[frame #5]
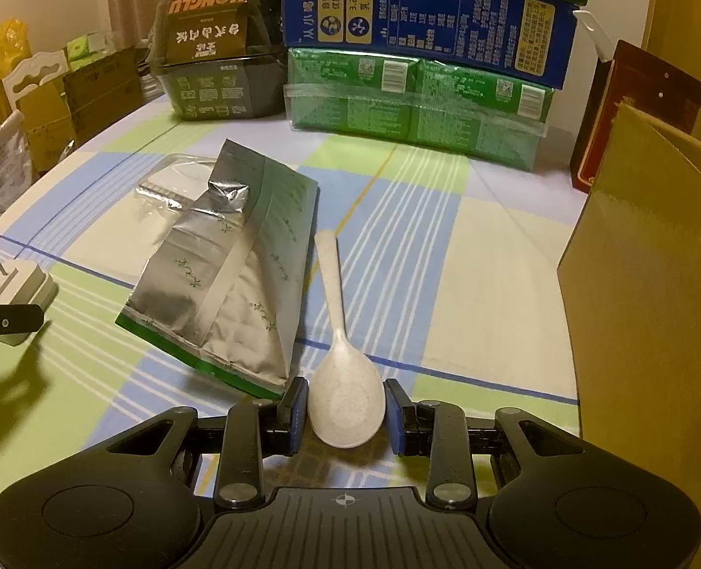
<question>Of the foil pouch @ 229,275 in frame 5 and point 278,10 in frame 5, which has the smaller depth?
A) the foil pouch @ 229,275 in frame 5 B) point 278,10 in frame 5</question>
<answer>A) the foil pouch @ 229,275 in frame 5</answer>
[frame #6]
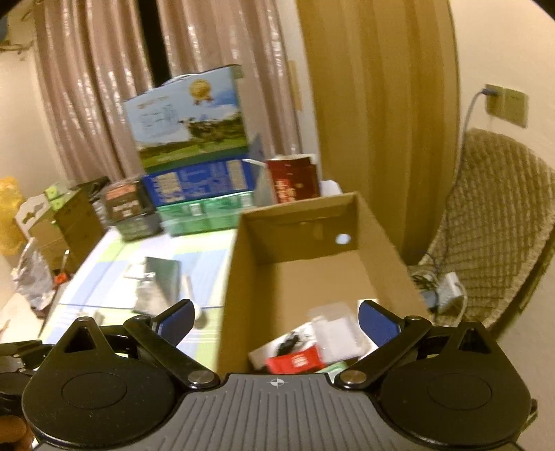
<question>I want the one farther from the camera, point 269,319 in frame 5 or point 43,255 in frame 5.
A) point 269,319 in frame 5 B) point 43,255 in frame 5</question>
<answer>B) point 43,255 in frame 5</answer>
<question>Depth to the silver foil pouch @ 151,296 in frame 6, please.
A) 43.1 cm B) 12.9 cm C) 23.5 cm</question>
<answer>A) 43.1 cm</answer>
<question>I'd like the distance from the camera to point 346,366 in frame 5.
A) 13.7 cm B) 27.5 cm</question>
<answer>A) 13.7 cm</answer>
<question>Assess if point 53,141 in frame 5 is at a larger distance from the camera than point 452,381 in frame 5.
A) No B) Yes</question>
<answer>B) Yes</answer>
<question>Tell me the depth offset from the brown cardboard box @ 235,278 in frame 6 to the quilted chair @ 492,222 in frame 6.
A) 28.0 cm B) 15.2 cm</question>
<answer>B) 15.2 cm</answer>
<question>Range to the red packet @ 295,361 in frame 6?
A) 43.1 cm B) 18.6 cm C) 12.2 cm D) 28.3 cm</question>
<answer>D) 28.3 cm</answer>
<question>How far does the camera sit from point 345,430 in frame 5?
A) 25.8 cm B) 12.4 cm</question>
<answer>B) 12.4 cm</answer>
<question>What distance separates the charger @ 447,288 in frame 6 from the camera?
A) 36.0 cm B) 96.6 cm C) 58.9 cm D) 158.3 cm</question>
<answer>C) 58.9 cm</answer>
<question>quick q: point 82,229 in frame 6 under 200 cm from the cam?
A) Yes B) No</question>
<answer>A) Yes</answer>
